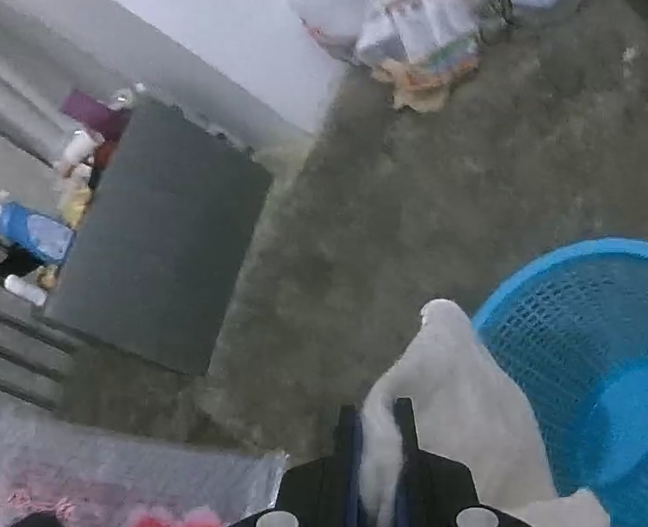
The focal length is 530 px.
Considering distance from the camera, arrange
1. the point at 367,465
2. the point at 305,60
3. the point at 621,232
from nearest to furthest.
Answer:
the point at 367,465 < the point at 621,232 < the point at 305,60

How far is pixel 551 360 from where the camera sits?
0.46m

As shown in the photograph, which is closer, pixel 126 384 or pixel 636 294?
pixel 636 294

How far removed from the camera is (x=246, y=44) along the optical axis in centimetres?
119.5

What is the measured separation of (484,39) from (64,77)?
111.1 cm

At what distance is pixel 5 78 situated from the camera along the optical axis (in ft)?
3.90

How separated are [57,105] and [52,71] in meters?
0.10

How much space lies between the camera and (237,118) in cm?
132.0

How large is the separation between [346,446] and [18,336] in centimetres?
260.1

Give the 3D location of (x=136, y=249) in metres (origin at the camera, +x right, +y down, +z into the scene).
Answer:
(-0.413, -0.034, 1.122)

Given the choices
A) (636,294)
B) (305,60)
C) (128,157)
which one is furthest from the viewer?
(305,60)

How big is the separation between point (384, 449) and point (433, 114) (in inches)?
37.59

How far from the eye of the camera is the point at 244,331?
116.0 cm

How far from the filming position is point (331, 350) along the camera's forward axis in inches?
35.77

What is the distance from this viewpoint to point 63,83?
1.32 metres

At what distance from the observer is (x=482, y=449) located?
0.403ft

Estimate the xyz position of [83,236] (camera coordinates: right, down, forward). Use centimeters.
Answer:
(-50.8, -6.2, 104.5)

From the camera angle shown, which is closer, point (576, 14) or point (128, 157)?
point (576, 14)

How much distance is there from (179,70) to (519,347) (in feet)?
3.48

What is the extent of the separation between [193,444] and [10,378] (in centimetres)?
161.2

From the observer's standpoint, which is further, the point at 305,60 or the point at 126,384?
the point at 126,384

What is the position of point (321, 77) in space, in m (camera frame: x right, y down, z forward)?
(-0.012, -0.480, 1.315)

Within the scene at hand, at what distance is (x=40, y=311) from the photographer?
1.08 meters
